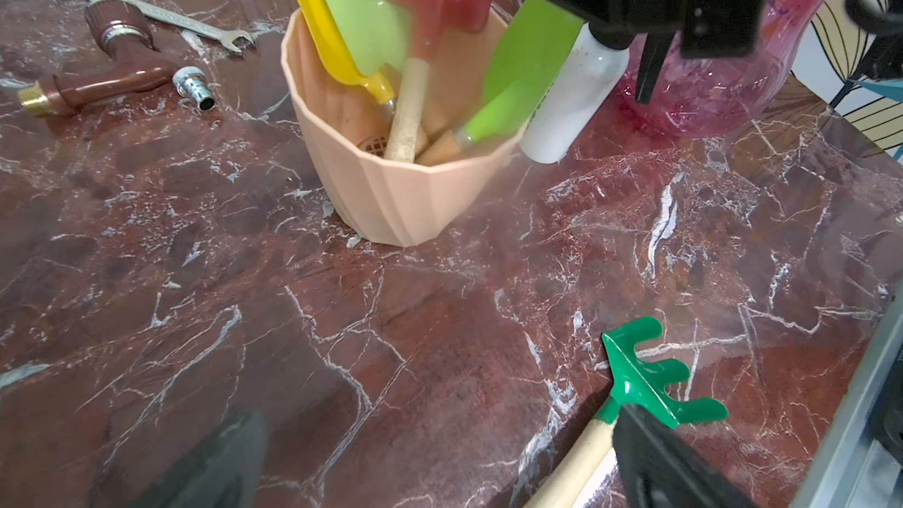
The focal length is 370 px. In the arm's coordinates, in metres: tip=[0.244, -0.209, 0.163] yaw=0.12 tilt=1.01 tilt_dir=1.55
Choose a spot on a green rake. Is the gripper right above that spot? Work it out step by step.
Green rake: at (653, 375)
Spot straight below the gripper: (383, 434)
Gap right in the image ≈ 0.182 m
Gap up in the image ≈ 0.032 m
Image right, in the arm's axes = (cos(yaw), sin(yaw)) = (cos(0.12), sin(0.12)) = (0.993, 0.120)
Image up, in the arm's axes = (-sin(yaw), cos(yaw)) = (-0.120, 0.993)
Move = gap right × image right + gap up × image up = 0.182 × (0.993, 0.120) + 0.032 × (-0.120, 0.993) = (0.177, 0.054) m
Target = tip + move = (0.244, -0.209) + (0.177, 0.054) = (0.421, -0.155) m
Length of the move = √(0.177² + 0.054²) = 0.185 m
Lined up (within 0.02 m)? 0.185 ≥ 0.02, so no
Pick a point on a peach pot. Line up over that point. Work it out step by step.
Peach pot: at (396, 203)
Spot straight below the gripper: (383, 434)
Gap right in the image ≈ -0.008 m (measured in the arm's xy plane; from this camera angle, the point appears right of the landing spot)
Gap up in the image ≈ 0.099 m
Image right, in the arm's axes = (cos(yaw), sin(yaw)) = (cos(0.12), sin(0.12)) = (0.993, 0.120)
Image up, in the arm's axes = (-sin(yaw), cos(yaw)) = (-0.120, 0.993)
Move = gap right × image right + gap up × image up = -0.008 × (0.993, 0.120) + 0.099 × (-0.120, 0.993) = (-0.020, 0.097) m
Target = tip + move = (0.244, -0.209) + (-0.020, 0.097) = (0.224, -0.112) m
Length of the move = √((-0.020)² + 0.097²) = 0.099 m
Lined up before moving (within 0.02 m)? 0.099 ≥ 0.02, so no
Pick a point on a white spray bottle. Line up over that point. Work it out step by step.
White spray bottle: at (573, 107)
Spot straight below the gripper: (383, 434)
Gap right in the image ≈ 0.128 m
Gap up in the image ≈ 0.208 m
Image right, in the arm's axes = (cos(yaw), sin(yaw)) = (cos(0.12), sin(0.12)) = (0.993, 0.120)
Image up, in the arm's axes = (-sin(yaw), cos(yaw)) = (-0.120, 0.993)
Move = gap right × image right + gap up × image up = 0.128 × (0.993, 0.120) + 0.208 × (-0.120, 0.993) = (0.102, 0.222) m
Target = tip + move = (0.244, -0.209) + (0.102, 0.222) = (0.346, 0.013) m
Length of the move = √(0.102² + 0.222²) = 0.244 m
Lined up before moving (within 0.02 m)? 0.244 ≥ 0.02, so no
